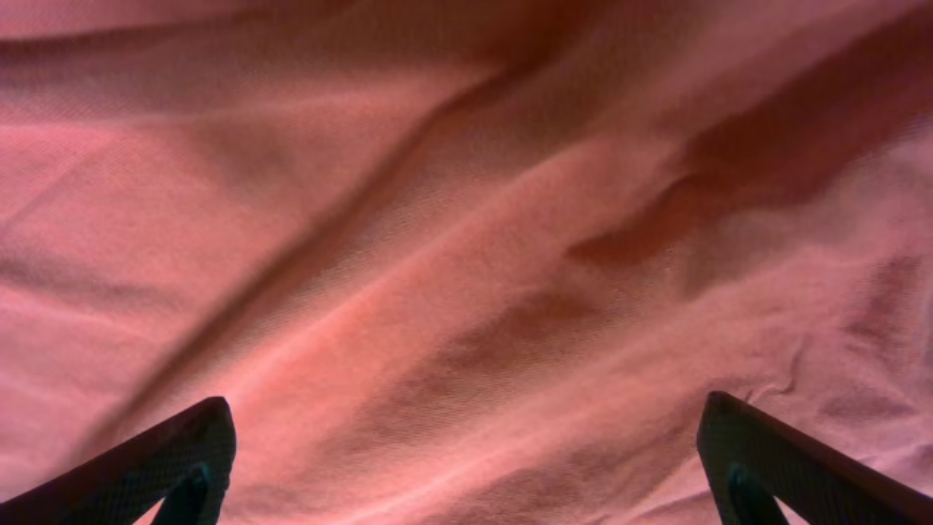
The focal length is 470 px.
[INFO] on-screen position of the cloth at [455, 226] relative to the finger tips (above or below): Above
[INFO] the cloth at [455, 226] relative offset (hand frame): Left: 0.002 m; up: 0.027 m; forward: 0.047 m
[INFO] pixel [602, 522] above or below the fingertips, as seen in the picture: Below
